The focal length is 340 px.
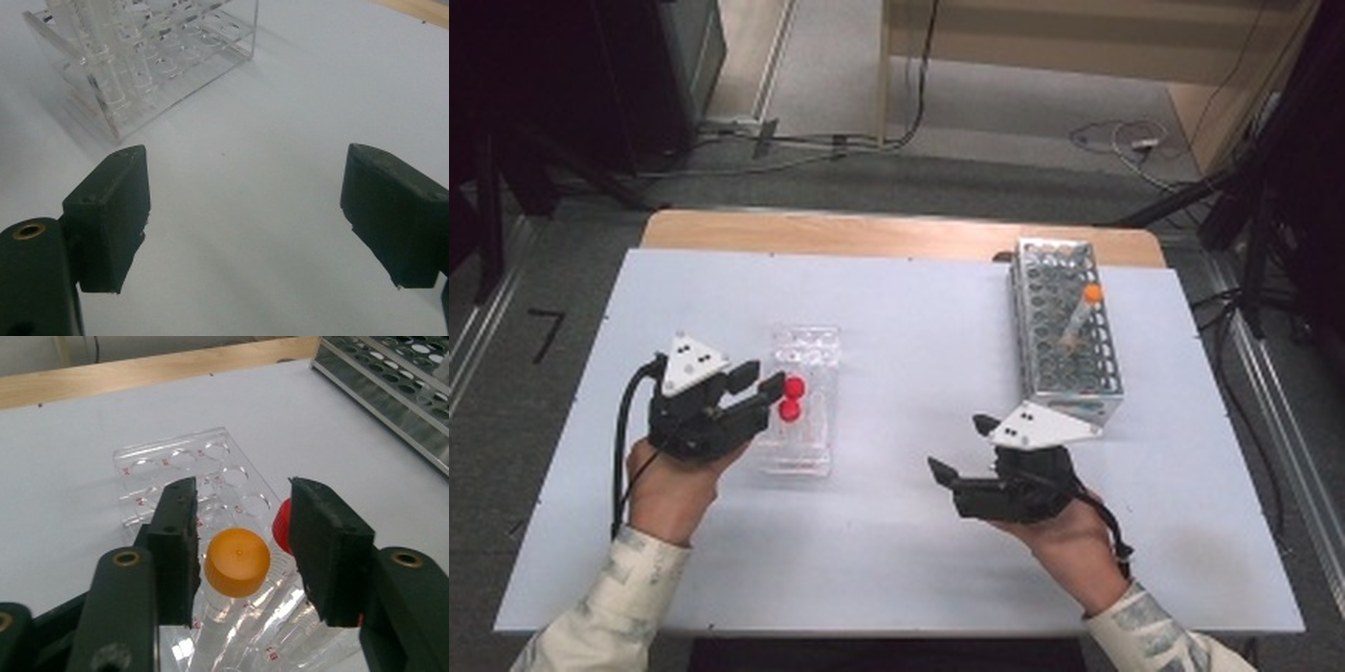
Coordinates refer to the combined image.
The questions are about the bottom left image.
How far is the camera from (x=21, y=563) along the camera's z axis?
0.221m

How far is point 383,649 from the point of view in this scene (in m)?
0.070

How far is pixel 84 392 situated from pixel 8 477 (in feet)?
0.544

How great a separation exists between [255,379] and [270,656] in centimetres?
35.4

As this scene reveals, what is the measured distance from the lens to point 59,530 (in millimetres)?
241

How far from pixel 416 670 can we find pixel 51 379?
0.454 m

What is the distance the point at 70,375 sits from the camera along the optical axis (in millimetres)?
408

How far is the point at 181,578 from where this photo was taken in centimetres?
7.8

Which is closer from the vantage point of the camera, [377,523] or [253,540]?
[253,540]

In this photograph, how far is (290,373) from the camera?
440mm

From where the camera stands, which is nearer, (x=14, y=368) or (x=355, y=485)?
(x=355, y=485)

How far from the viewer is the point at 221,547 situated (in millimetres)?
108

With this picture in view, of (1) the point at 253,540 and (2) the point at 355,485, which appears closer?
(1) the point at 253,540

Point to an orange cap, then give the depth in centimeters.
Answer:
(237, 561), 10.7 centimeters

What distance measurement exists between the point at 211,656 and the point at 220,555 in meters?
0.054

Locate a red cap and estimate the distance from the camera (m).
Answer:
[281,527], 0.101 m

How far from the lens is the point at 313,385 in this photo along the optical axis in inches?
16.83

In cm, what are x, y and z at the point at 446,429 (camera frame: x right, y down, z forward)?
(20.9, -7.1, 32.2)

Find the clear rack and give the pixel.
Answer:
(192, 471)

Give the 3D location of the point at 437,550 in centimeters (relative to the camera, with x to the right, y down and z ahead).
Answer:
(17.3, 3.8, 27.9)
